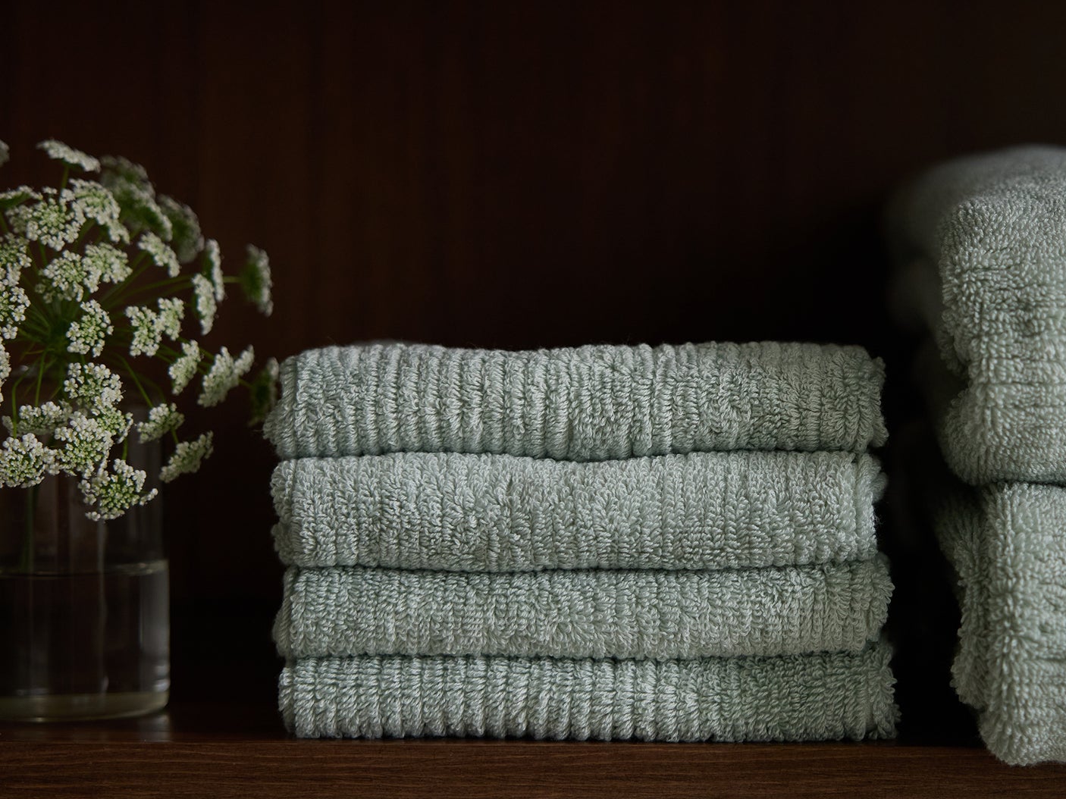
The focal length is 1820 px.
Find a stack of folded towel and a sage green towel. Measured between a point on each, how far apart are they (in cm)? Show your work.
Stack of folded towel: pixel (581, 542), depth ≈ 48.8 cm
Sage green towel: pixel (576, 400), depth ≈ 49.5 cm
Offset across the image ≈ 3.8 cm
Depth offset = 49.5 − 48.8 = 0.7 cm
Total distance = √(offset across the image² + depth offset²) = √(3.8² + 0.7²) = 3.9 cm
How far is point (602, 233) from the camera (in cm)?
65.5
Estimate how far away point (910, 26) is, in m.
0.654
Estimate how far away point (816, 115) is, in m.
0.655
